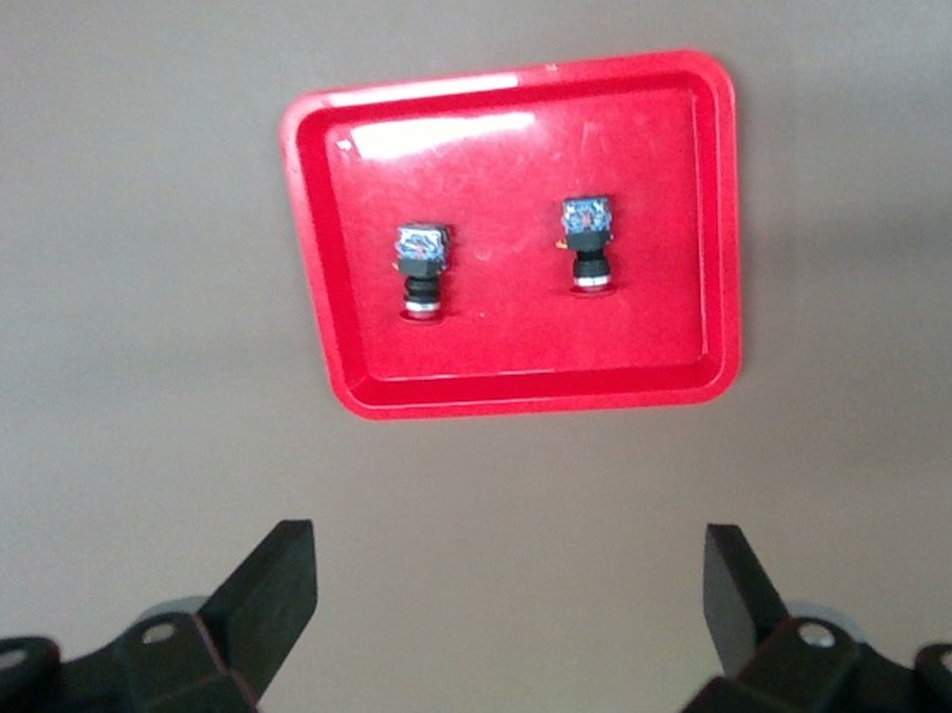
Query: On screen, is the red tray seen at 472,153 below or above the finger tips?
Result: above
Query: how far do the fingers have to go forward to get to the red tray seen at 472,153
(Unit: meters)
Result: 0.361
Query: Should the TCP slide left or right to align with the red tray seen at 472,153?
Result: left
